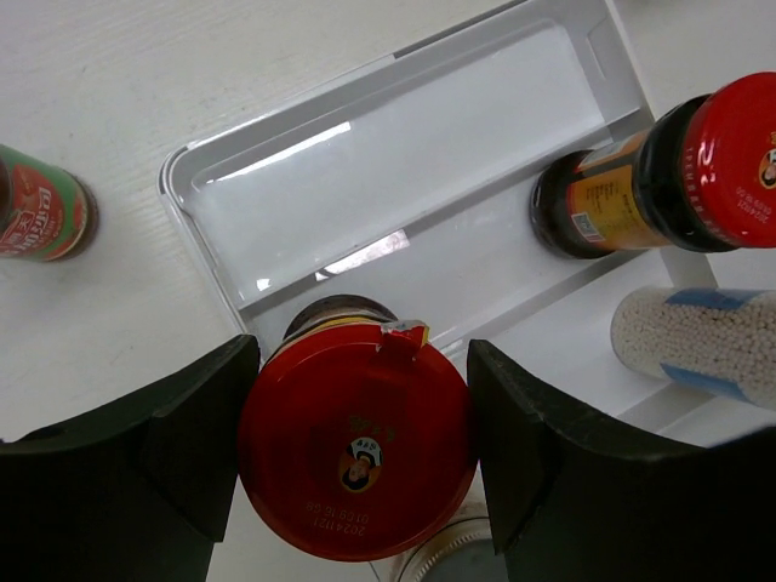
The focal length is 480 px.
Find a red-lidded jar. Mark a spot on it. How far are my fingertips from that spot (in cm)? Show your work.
Where the fingertips would meet: pixel (361, 349), depth ≈ 14.9 cm
Red-lidded jar: pixel (357, 454), depth ≈ 12.1 cm
Ahead = object depth - fingertip depth = 12.1 - 14.9 = -2.8 cm
Right of the fingertips ≈ 0.0 cm
Down from the fingertips ≈ 2.4 cm
Distance = sqrt(ahead^2 + right^2 + down^2) = sqrt((-2.8)^2 + 0.0^2 + 2.4^2) = 3.7 cm
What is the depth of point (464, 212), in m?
0.298
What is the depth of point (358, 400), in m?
0.120
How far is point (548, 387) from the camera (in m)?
0.101
